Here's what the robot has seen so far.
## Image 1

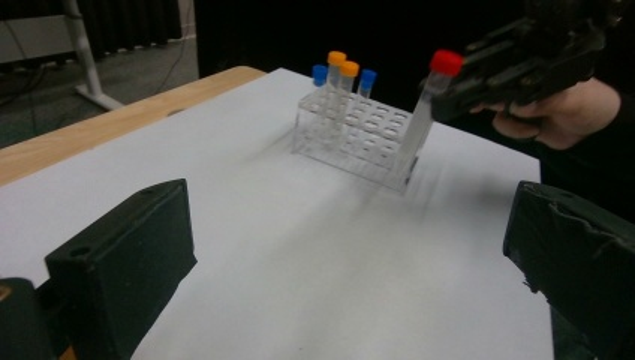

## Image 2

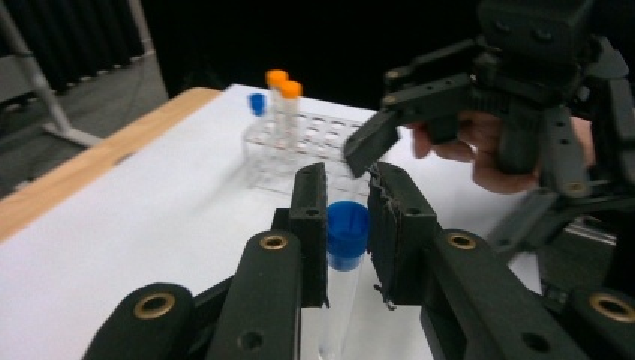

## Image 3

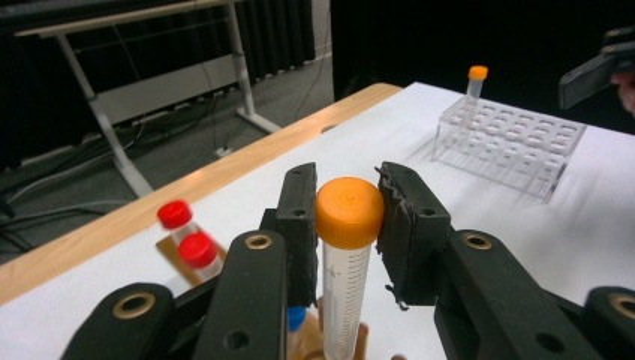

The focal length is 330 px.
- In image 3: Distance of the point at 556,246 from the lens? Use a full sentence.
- The depth at the point at 556,246 is 0.339 m.
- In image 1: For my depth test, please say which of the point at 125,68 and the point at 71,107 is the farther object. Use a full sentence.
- Comparing the point at 71,107 and the point at 125,68, the more distant object is the point at 125,68.
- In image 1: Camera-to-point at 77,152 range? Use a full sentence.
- The point at 77,152 appears at a camera distance of 0.399 m.
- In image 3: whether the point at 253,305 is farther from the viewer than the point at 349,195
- No.
